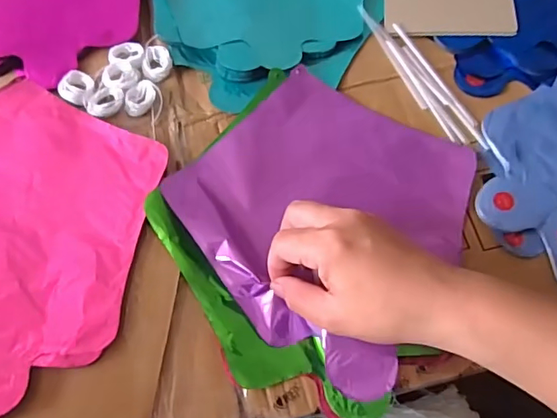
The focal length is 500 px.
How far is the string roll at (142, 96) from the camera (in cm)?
42.6
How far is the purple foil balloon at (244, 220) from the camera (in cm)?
38.3
